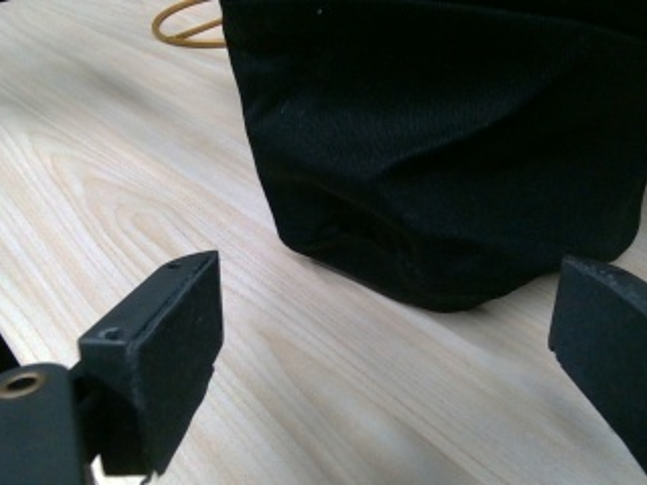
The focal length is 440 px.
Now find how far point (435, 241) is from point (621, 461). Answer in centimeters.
8.2 cm
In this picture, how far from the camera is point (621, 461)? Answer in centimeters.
12.1 cm
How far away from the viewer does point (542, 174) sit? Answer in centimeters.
13.5 cm
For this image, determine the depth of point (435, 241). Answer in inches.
5.2 in
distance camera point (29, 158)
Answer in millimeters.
273 mm
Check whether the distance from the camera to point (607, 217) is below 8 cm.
nope
